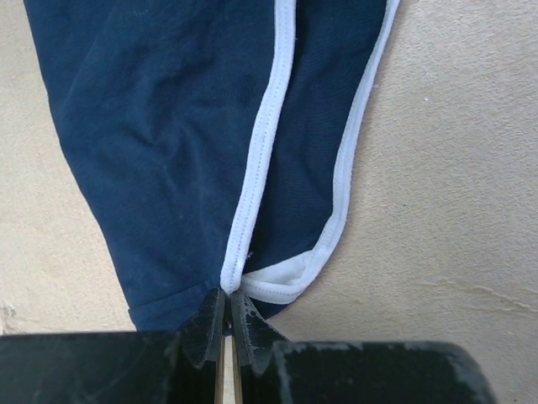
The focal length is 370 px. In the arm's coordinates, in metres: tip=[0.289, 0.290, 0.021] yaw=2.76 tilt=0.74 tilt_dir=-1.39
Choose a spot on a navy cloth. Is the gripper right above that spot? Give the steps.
Navy cloth: pixel (155, 66)
Going straight down, the gripper lands at: (242, 286)
Gap right in the image ≈ -0.032 m
Gap up in the image ≈ 0.092 m
Image right, in the arm's axes = (cos(yaw), sin(yaw)) = (cos(2.76), sin(2.76)) = (-0.928, 0.372)
Image up, in the arm's axes = (-sin(yaw), cos(yaw)) = (-0.372, -0.928)
Move = gap right × image right + gap up × image up = -0.032 × (-0.928, 0.372) + 0.092 × (-0.372, -0.928) = (-0.005, -0.097) m
New position = tip + move = (0.289, 0.290) + (-0.005, -0.097) = (0.284, 0.193) m
Length of the move = √((-0.005)² + (-0.097)²) = 0.097 m
Lined up (within 0.02 m)? 0.097 ≥ 0.02, so no
